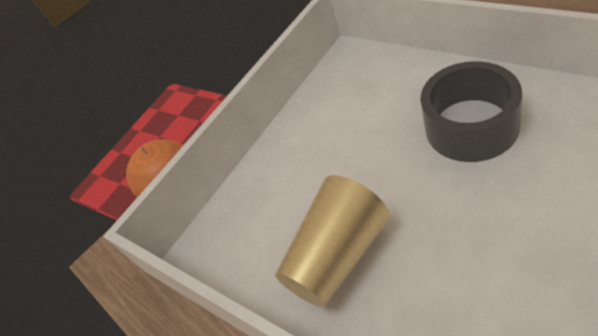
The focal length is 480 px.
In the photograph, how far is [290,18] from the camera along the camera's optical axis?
2172 millimetres

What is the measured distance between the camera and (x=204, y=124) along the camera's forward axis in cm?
51.4

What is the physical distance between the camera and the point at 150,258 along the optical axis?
425 millimetres

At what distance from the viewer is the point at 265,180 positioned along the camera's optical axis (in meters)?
0.537

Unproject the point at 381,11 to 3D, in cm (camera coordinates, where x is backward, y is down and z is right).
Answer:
(-58.3, -19.3, 10.2)

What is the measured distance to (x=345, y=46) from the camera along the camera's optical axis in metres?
0.642

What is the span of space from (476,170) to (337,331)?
0.203m

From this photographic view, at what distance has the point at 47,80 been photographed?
97.18 inches

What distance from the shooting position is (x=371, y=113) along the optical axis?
551 mm

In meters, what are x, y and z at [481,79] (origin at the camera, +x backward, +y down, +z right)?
(-0.488, -0.092, 0.190)

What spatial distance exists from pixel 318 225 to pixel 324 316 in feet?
0.273

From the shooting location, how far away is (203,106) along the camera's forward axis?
0.653 m

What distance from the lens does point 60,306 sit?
1557 millimetres

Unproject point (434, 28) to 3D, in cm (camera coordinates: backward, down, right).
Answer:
(-55.6, -16.6, 16.1)
